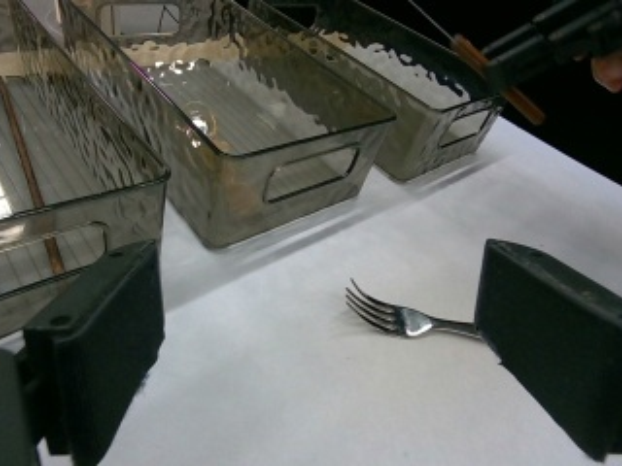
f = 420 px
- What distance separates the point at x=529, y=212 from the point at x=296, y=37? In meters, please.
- Somewhere around 0.284 meters.
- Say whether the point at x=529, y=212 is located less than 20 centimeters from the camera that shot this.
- no
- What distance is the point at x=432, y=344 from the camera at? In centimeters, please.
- About 26.7 centimeters from the camera.
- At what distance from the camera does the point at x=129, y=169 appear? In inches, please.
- 9.3 inches or so.
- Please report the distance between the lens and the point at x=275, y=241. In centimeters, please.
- Around 29.5 centimeters.
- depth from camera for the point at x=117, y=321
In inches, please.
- 2.8 inches.
